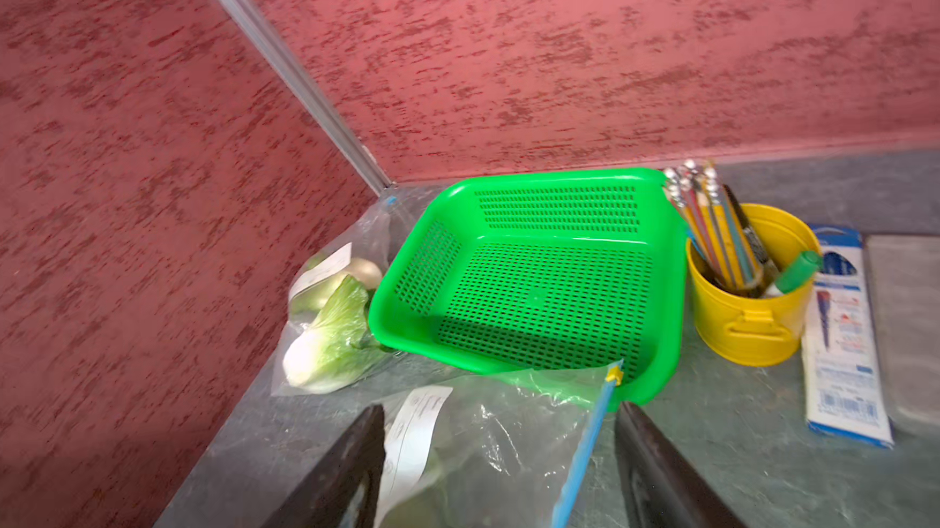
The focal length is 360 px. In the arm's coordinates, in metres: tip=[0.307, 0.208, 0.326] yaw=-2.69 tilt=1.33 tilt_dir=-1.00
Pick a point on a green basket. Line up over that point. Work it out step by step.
Green basket: at (537, 273)
Going straight down, the gripper lands: below the picture
Gap right in the picture ≈ -0.070 m
Gap up in the picture ≈ 0.306 m
Picture right, in the arm's axes = (cos(yaw), sin(yaw)) = (cos(-2.69), sin(-2.69)) = (-0.900, -0.436)
Picture up, in the arm's axes = (-sin(yaw), cos(yaw)) = (0.436, -0.900)
Move = gap right × picture right + gap up × picture up = -0.070 × (-0.900, -0.436) + 0.306 × (0.436, -0.900) = (0.196, -0.245) m
Target = tip + move = (0.307, 0.208) + (0.196, -0.245) = (0.503, -0.037) m
Length of the move = √(0.196² + (-0.245)²) = 0.314 m
Lined up before the move (within 0.02 m)? 0.314 ≥ 0.02, so no
